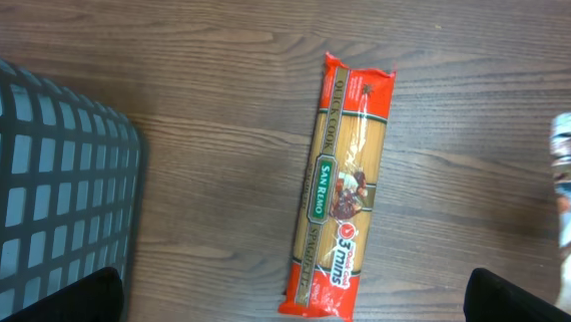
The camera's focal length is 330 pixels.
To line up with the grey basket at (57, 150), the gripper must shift left.
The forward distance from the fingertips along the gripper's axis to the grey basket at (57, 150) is 161 mm.
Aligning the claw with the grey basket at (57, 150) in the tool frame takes 180 mm left and 24 mm down.
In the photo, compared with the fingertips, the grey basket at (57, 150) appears higher.
